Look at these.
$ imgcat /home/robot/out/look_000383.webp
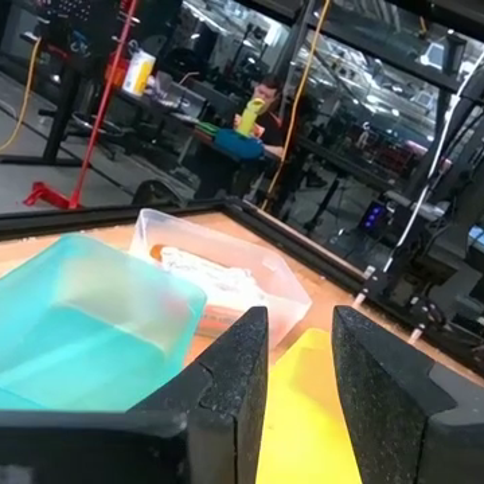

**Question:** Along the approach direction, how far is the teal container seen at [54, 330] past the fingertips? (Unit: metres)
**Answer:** For the fingertips to be even with the teal container seen at [54, 330], the arm must advance 0.207m.

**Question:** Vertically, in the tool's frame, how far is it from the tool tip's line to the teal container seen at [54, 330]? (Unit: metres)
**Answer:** From the hand camera's perspective, the teal container seen at [54, 330] is offset from the gripper centerline by 0.126m down.

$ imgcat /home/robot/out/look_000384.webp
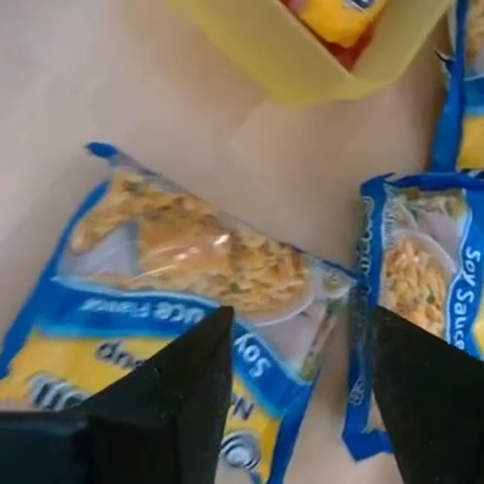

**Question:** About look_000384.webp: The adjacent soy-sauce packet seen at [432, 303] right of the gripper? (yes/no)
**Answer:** yes

